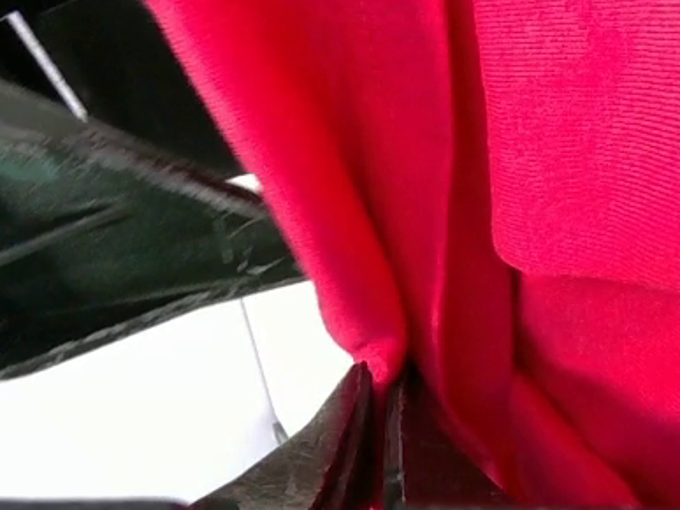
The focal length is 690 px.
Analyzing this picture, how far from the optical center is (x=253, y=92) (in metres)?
0.11

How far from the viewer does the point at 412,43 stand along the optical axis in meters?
0.12

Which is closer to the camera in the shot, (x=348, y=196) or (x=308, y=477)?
(x=308, y=477)

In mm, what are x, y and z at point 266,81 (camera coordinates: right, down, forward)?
(-12, -28, 115)

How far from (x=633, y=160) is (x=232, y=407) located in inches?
23.15

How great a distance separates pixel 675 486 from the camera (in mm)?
94

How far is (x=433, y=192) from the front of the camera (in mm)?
120

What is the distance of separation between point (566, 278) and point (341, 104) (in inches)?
1.88

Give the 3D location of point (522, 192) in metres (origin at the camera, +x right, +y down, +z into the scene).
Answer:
(0.028, -0.009, 0.104)

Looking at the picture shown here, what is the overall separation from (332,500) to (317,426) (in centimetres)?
2.8

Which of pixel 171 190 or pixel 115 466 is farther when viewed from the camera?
pixel 115 466

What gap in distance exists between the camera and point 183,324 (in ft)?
2.00

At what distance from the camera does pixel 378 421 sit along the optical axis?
114mm

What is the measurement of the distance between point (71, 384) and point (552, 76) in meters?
0.57

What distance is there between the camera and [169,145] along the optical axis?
0.18 m

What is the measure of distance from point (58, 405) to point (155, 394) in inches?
2.99

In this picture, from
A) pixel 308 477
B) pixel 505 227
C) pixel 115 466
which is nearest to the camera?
pixel 308 477

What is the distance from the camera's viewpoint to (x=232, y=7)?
111mm

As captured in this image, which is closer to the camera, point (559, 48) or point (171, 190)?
point (559, 48)

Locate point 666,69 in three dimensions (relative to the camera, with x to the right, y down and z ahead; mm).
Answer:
(37, -21, 76)

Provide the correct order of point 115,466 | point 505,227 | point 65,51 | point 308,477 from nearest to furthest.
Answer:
1. point 308,477
2. point 505,227
3. point 65,51
4. point 115,466

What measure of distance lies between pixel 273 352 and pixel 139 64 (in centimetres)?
38.2

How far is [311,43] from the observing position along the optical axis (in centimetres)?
11.7
